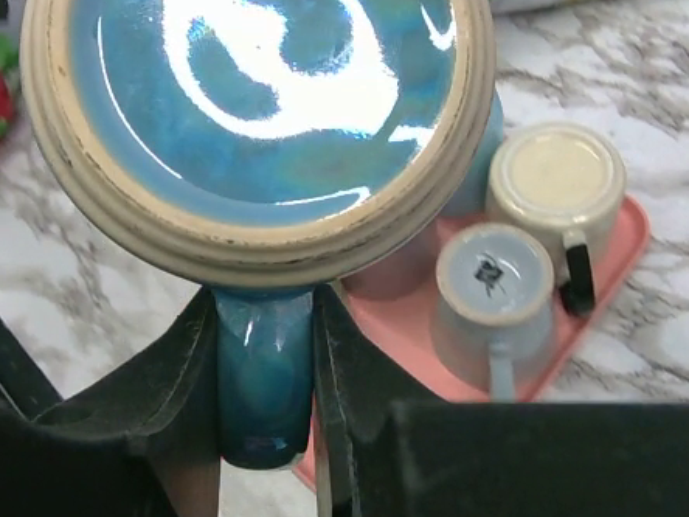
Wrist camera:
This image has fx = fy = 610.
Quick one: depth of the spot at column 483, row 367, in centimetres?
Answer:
roughly 40.1 centimetres
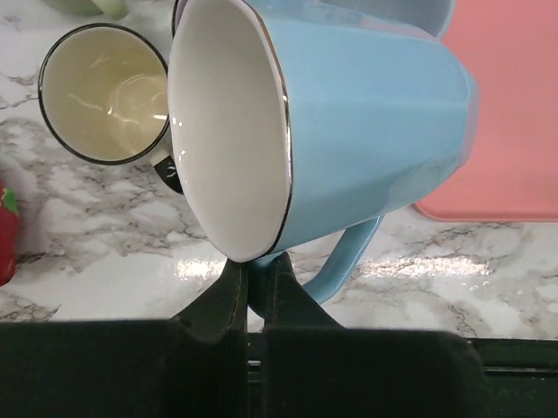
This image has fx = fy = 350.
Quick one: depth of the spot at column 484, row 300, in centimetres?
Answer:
roughly 32.4 centimetres
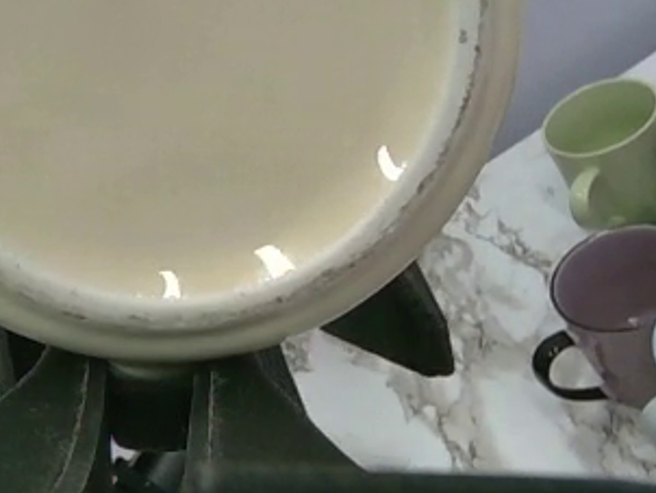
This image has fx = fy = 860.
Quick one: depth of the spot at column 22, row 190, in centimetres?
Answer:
roughly 10.2 centimetres
